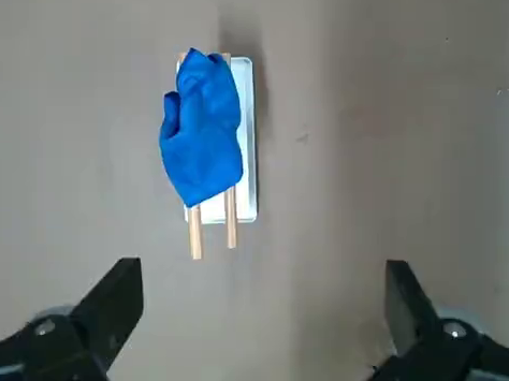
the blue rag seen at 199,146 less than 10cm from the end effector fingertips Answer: no
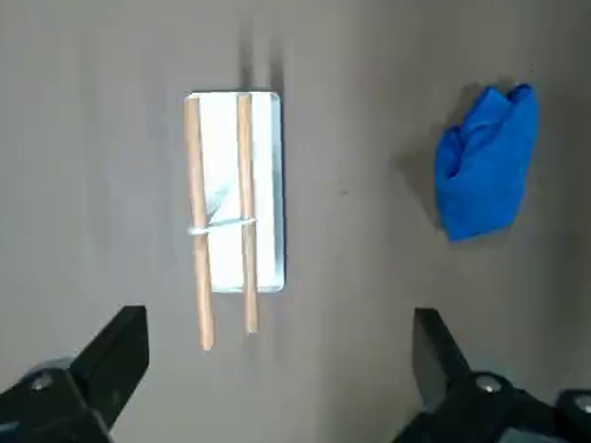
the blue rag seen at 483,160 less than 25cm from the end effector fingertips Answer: no
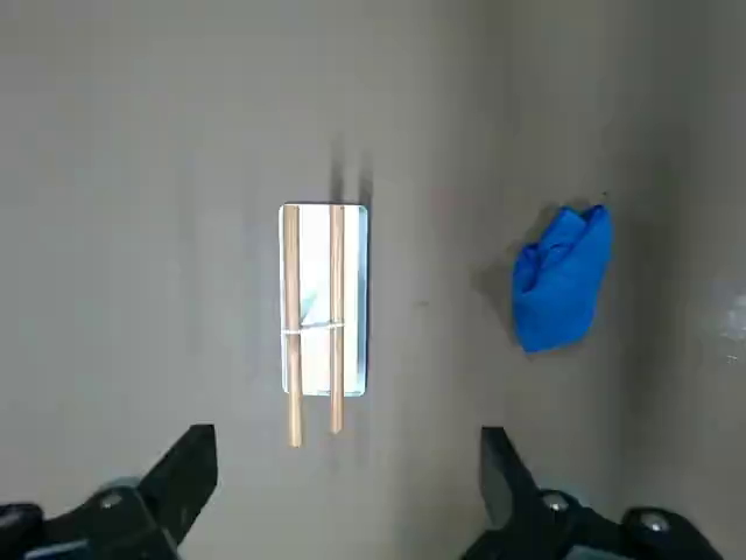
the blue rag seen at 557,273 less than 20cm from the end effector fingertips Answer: no
